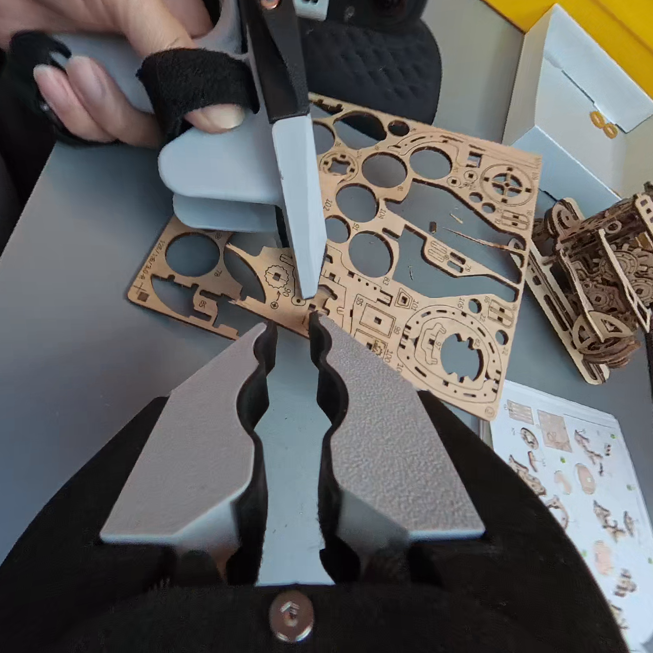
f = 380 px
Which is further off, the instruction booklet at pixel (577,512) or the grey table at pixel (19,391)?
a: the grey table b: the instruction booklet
b
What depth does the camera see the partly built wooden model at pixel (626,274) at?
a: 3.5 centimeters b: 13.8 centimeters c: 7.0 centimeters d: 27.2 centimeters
d
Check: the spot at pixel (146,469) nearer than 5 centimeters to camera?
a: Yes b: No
b
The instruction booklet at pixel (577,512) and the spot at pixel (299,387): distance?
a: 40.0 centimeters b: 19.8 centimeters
b
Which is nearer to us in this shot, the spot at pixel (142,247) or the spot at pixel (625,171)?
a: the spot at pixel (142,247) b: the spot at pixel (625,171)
a
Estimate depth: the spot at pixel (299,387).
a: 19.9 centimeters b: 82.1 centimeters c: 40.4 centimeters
a
